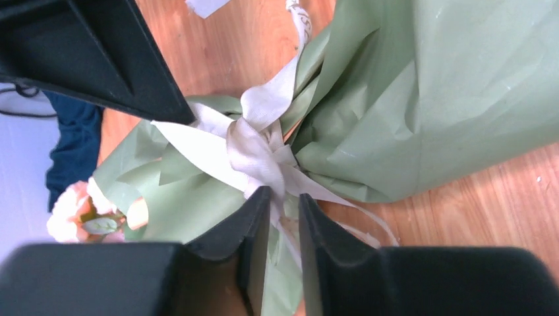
[INFO] tool tip to the ribbon at <254, 148> along axis: 0.8 inches
[INFO] the ribbon at <254, 148> lateral offset from jaws: Left: 0.6 inches
